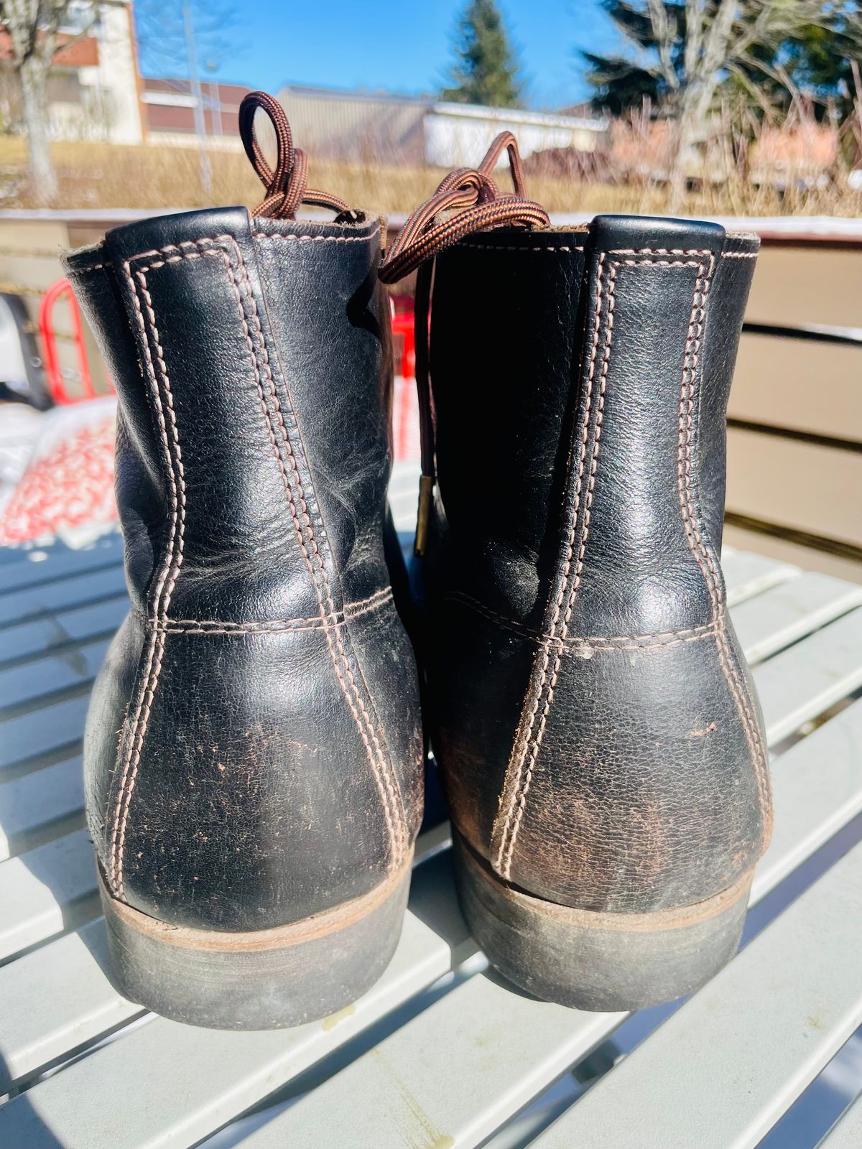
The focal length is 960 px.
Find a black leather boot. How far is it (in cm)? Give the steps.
Location: (252, 615)
Endpoints: (245, 112), (258, 1022)
Apparent size = sqrt((258 - 245)**2 + (1022 - 112)**2) = 910 px
Physical size ~ 22.5 cm
Depth = focal length * physical size / apparent size = 960 * 22.5 / 910 = 23.7 cm
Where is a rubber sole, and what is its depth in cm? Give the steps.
Location: (256, 961)
Endpoints: (110, 974), (396, 945)
Apparent size = sqrt((396 - 110)**2 + (974 - 945)**2) = 287 px
Physical size ~ 7.5 cm
Depth = focal length * physical size / apparent size = 960 * 7.5 / 287 = 25.1 cm
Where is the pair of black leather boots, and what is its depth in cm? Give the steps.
Location: (500, 614)
Endpoints: (369, 986), (417, 214)
Apparent size = sqrt((417 - 369)**2 + (986 - 214)**2) = 773 px
Physical size ~ 19.3 cm
Depth = focal length * physical size / apparent size = 960 * 19.3 / 773 = 24.0 cm
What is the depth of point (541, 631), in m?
0.241
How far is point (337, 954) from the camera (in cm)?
25.3
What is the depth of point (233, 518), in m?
0.231
